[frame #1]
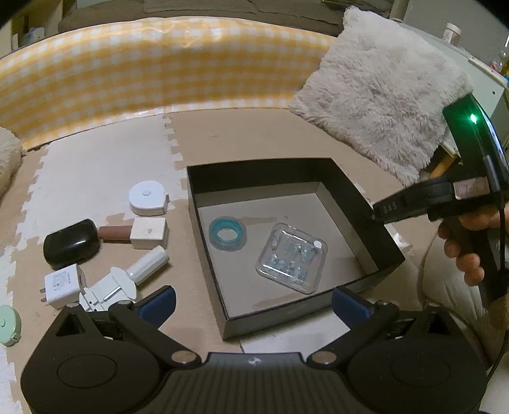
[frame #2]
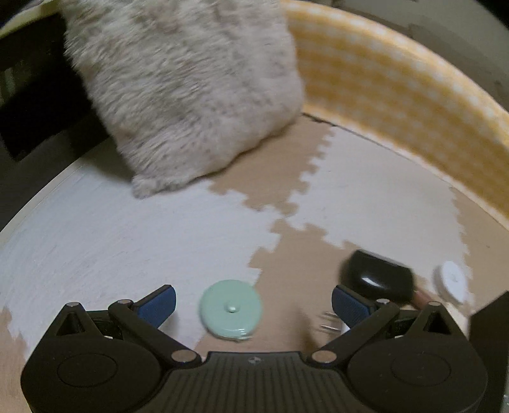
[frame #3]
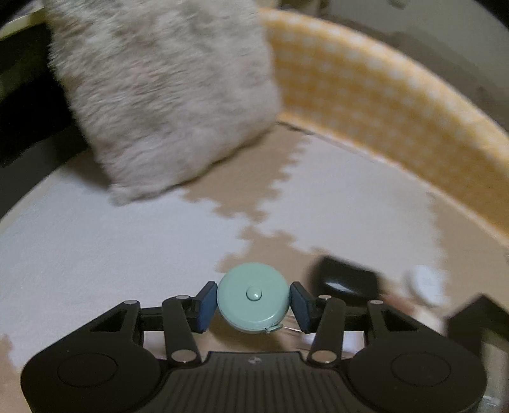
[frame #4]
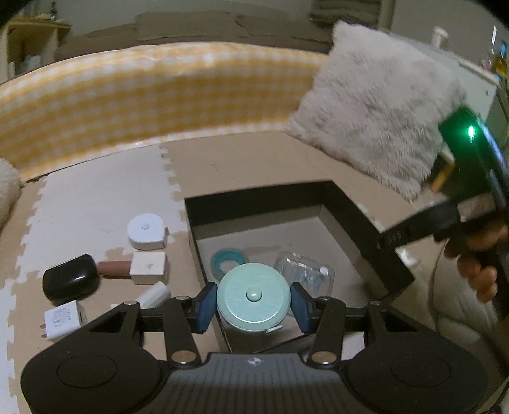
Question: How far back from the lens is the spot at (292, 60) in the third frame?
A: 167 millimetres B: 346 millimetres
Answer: B

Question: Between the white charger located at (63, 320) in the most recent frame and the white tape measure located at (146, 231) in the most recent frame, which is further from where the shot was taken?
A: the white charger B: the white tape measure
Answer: B

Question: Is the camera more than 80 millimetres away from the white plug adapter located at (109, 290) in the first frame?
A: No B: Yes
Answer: B

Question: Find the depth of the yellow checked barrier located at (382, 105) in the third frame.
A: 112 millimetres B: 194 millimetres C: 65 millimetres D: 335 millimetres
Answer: D

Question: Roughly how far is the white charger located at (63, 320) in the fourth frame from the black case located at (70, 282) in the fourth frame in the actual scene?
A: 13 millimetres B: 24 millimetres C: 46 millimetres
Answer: C

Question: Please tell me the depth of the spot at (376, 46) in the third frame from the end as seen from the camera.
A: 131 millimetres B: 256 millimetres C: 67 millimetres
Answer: B

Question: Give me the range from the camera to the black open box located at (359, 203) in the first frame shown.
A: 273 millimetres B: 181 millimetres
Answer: A

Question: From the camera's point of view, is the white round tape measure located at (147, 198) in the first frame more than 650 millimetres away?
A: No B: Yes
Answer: A

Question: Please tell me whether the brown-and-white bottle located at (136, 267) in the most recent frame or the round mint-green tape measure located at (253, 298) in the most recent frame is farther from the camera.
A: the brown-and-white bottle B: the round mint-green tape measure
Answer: A

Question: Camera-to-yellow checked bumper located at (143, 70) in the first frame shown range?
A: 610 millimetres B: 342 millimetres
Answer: B

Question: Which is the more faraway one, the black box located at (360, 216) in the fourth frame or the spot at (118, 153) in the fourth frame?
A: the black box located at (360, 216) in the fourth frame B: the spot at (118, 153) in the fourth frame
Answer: B

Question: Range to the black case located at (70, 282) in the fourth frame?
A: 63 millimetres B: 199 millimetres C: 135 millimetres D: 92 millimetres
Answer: B

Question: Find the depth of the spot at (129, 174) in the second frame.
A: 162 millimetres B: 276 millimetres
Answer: B

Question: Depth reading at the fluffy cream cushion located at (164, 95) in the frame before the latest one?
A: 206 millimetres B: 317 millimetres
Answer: A

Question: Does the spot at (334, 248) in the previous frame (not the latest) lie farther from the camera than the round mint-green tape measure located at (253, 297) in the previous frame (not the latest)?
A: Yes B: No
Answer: A

